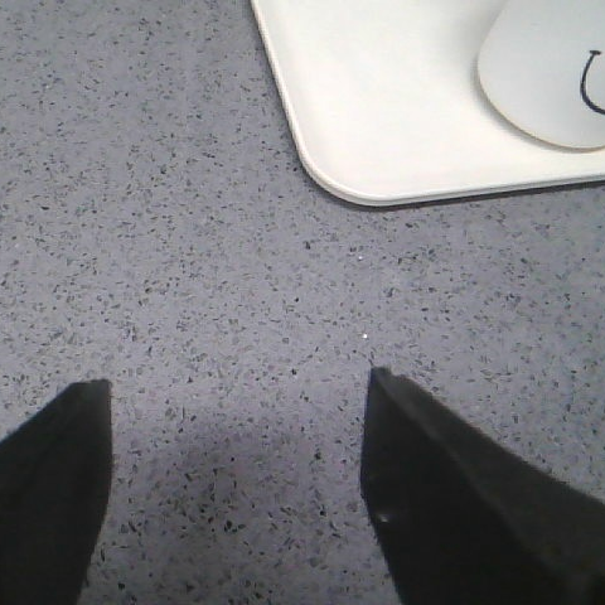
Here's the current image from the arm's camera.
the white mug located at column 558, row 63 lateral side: right
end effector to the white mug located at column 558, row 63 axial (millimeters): 200
